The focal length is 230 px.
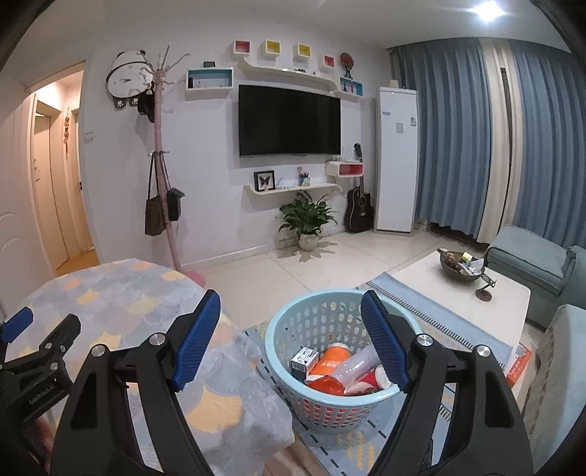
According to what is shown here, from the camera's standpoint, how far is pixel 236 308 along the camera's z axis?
4.435ft

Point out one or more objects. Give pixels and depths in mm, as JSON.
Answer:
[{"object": "light blue plastic basket", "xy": [293, 329], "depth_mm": 411}, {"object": "small white box", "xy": [304, 361], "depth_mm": 395}, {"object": "white coffee table", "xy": [458, 296], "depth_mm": 737}, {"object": "dark bowl", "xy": [459, 265], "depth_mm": 833}, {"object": "orange bottle", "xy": [329, 362], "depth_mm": 403}]

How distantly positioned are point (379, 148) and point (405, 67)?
136.4 centimetres

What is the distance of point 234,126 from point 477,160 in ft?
7.885

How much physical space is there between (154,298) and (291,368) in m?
0.290

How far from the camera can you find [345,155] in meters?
2.288

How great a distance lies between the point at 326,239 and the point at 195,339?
7.576 feet

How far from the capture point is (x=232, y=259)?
1.946m

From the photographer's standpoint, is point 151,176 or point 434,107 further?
point 434,107

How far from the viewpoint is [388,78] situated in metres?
2.273

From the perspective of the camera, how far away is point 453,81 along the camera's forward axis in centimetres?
159.0

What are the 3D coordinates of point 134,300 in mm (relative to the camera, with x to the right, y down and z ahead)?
(-247, 97, 281)

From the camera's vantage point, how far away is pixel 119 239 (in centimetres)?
139.4

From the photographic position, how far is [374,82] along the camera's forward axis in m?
2.186

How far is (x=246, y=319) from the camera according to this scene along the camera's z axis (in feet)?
4.143

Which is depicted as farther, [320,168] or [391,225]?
[391,225]

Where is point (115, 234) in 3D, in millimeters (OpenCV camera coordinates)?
(-1385, -32, 1360)

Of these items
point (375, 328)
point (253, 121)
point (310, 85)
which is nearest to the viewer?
point (375, 328)
